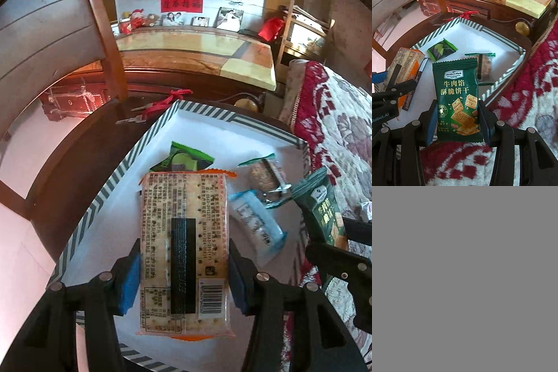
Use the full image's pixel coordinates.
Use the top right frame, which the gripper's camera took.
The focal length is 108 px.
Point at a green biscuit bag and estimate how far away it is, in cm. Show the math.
Location: (457, 96)
Opposite edges: (437, 104), (478, 99)
Apparent size = sqrt((478 - 437)^2 + (104 - 99)^2) = 41 px
True size: about 4.4 cm
Distance from the camera = focal length * true size / apparent size = 108 * 4.4 / 41 = 11.6 cm
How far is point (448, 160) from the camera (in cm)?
16.6
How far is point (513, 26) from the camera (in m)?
0.453
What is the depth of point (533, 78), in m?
0.203
